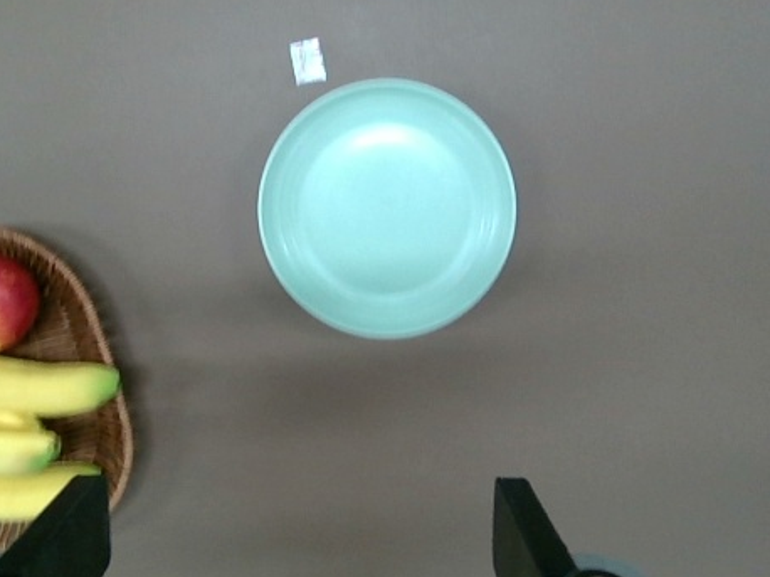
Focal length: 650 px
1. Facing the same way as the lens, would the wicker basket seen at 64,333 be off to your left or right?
Left
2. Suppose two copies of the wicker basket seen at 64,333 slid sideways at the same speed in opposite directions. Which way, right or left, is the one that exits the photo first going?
Left
